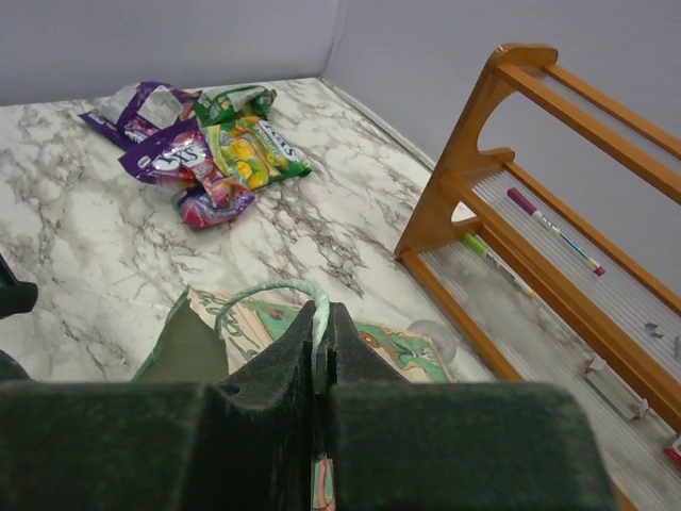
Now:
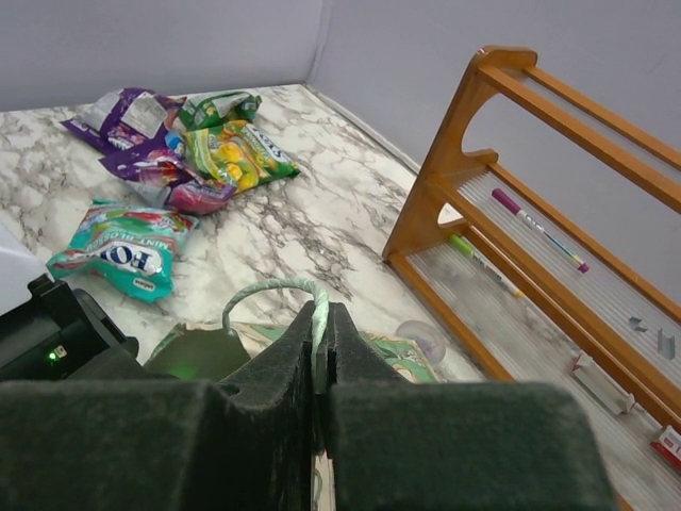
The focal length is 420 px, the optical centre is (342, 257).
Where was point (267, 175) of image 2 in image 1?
[277, 173]
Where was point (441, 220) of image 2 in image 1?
[454, 219]
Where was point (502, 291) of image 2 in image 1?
[515, 291]
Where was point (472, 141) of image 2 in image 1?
[489, 139]
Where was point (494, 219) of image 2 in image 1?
[509, 220]
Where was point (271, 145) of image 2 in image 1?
[283, 142]
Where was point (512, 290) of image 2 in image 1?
[525, 290]
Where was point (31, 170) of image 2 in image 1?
[50, 163]
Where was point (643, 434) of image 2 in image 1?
[656, 440]
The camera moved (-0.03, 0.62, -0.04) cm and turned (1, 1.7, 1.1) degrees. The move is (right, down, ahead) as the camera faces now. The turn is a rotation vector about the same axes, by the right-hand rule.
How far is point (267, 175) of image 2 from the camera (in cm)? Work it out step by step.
Same point in image 1: (277, 173)
Lens distortion: small
With the camera's turn undone = (277, 173) rotated by (-1, -1.7, -1.1) degrees = (263, 182)
Parallax in y = 182 - 175 = 7 px, too small to triangulate
Depth ≈ 65.7 cm
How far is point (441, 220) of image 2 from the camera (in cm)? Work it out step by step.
Same point in image 1: (454, 219)
Lens distortion: small
With the camera's turn undone = (454, 219) rotated by (-1, -1.7, -1.1) degrees = (440, 225)
Parallax in y = 225 - 220 = 5 px, too small to triangulate
Depth ≈ 72.5 cm
